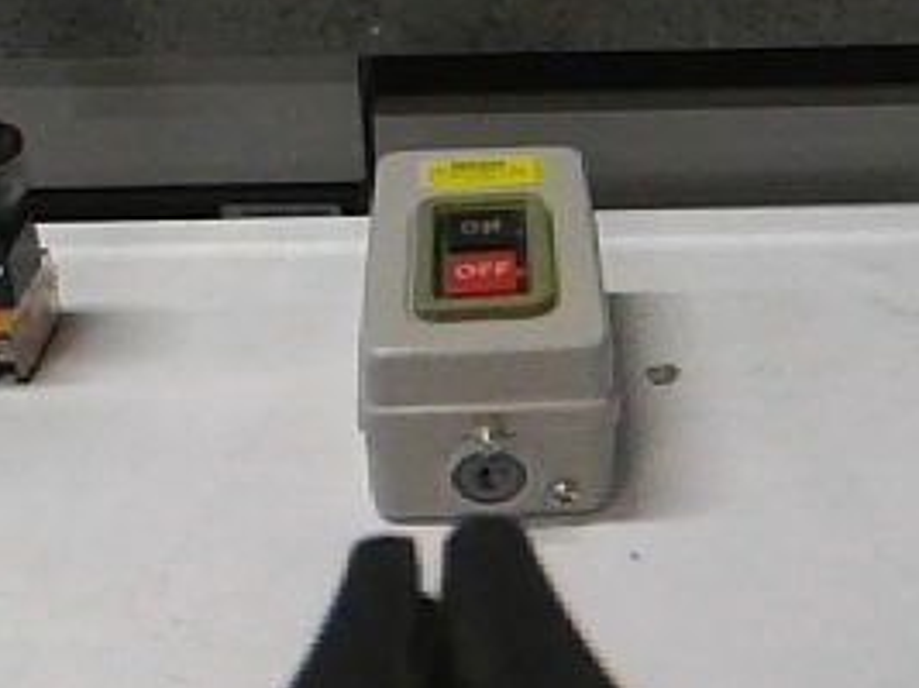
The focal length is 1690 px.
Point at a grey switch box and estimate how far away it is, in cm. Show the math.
Pixel: (490, 362)
Endpoints: (359, 340), (617, 329)
Span in pixels = sqrt((617 - 359)^2 + (340 - 329)^2) = 258 px
Physical span: about 5.8 cm
Depth = focal length * physical span / span in pixels = 1690 * 5.8 / 258 = 38.0 cm
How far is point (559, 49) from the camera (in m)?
0.501
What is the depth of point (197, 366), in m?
0.466
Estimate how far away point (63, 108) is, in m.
0.533
